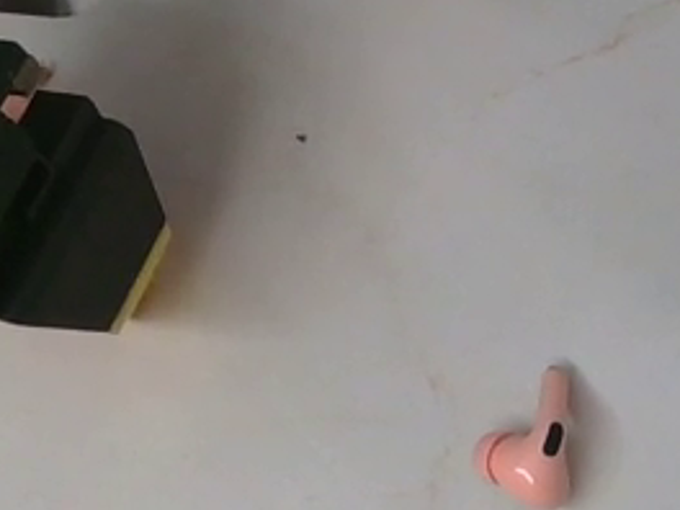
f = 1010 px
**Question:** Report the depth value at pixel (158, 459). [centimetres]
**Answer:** roughly 28.7cm

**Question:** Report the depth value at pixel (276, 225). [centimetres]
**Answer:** roughly 29.6cm

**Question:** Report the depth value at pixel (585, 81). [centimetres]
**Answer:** roughly 27.0cm

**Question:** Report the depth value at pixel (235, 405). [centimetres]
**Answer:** roughly 28.2cm

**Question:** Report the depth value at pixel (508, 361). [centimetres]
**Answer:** roughly 25.4cm

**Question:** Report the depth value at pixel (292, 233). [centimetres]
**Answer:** roughly 29.3cm

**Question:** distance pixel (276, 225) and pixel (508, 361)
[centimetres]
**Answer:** roughly 8.0cm

